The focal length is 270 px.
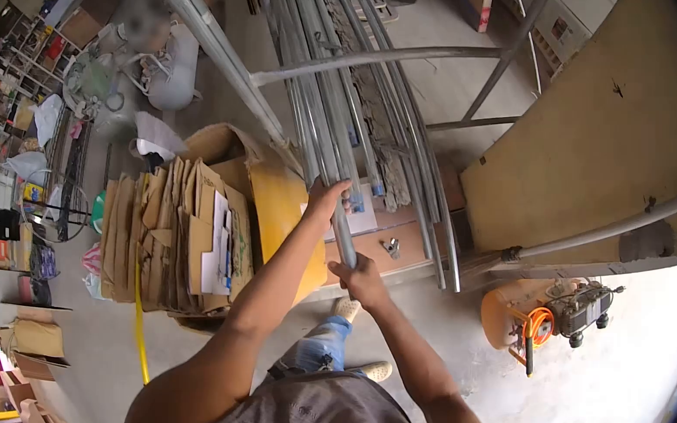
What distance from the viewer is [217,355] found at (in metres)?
0.256

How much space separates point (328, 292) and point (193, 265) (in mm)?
907

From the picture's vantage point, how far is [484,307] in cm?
115.3

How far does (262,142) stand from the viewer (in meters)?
0.891

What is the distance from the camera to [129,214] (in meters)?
0.552

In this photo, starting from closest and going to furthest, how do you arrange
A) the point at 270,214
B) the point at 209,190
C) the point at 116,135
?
the point at 209,190, the point at 270,214, the point at 116,135

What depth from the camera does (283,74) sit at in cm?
45.6

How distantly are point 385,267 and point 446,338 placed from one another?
61.8 centimetres

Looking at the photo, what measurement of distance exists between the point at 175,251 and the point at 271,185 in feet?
1.388

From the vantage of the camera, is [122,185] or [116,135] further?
[116,135]

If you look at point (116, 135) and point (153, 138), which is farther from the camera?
point (116, 135)

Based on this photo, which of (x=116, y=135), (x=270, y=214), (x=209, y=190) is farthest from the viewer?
(x=116, y=135)

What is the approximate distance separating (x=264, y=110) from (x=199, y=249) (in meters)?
0.340

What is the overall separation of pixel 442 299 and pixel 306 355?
36.34 inches

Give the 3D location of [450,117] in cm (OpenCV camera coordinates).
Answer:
(74.5, -61.1, 156.8)

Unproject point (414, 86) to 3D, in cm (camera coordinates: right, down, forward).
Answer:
(45.5, -72.8, 140.0)

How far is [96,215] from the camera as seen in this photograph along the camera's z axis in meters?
1.075

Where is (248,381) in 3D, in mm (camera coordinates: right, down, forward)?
(-105, 209, 263)

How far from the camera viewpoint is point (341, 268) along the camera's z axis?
0.510m

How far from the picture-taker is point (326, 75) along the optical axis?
0.781 meters

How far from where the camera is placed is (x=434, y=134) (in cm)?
125.6

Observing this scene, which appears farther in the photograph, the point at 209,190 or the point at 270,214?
the point at 270,214

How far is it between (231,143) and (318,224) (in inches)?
23.07
